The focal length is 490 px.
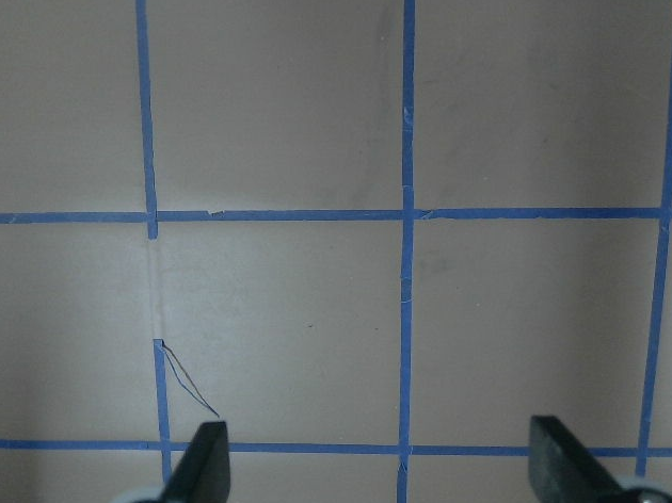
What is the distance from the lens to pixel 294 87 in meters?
0.454

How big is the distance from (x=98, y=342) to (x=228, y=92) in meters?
0.283

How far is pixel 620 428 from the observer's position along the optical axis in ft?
1.602

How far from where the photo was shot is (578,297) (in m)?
0.470

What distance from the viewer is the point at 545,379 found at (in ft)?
1.590

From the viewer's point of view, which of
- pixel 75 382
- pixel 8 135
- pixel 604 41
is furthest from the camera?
pixel 75 382

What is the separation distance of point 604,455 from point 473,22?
1.446 feet

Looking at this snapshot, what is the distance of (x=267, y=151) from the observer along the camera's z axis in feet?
1.524

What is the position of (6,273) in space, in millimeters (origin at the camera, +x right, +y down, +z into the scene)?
(-330, 22, 497)

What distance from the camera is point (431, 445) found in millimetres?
502

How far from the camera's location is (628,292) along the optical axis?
1.531 feet

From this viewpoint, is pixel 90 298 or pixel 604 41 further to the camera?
pixel 90 298

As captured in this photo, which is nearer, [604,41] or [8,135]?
[604,41]

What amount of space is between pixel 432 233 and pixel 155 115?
28.4cm

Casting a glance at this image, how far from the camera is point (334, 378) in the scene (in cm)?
49.7

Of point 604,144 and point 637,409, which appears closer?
point 604,144

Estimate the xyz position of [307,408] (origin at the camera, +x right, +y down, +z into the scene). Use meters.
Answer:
(-0.029, 0.160, 0.503)

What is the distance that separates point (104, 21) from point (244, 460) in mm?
451

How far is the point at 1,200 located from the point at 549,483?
536 millimetres

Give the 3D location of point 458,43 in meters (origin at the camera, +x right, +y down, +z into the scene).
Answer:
(0.110, -0.188, 0.440)

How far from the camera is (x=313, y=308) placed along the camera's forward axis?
486 mm

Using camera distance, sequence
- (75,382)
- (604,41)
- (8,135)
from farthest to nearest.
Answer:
(75,382), (8,135), (604,41)

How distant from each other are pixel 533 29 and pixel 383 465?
0.444 meters
